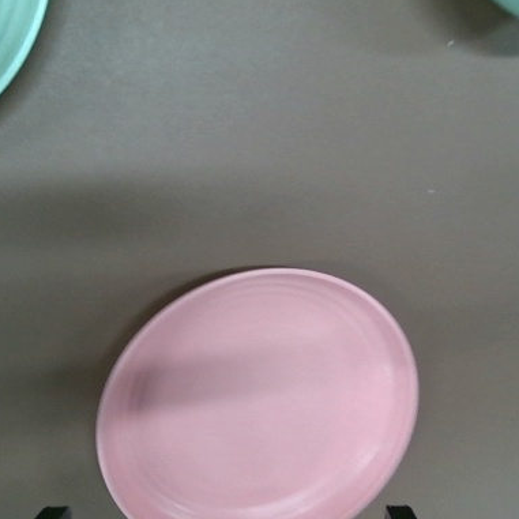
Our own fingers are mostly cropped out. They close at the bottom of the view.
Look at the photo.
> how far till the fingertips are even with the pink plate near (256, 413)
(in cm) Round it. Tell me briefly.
18 centimeters or so.
